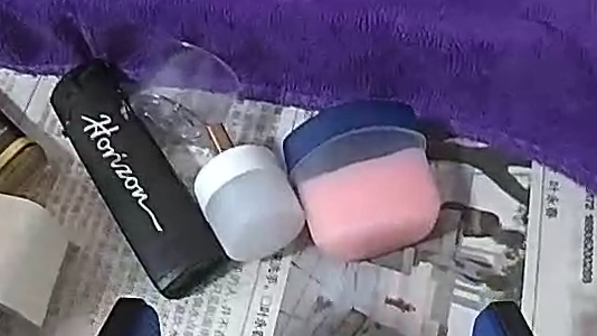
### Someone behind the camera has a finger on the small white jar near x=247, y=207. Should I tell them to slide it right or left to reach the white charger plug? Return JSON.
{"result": "left"}

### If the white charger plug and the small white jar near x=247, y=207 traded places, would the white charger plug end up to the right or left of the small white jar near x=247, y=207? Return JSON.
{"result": "right"}

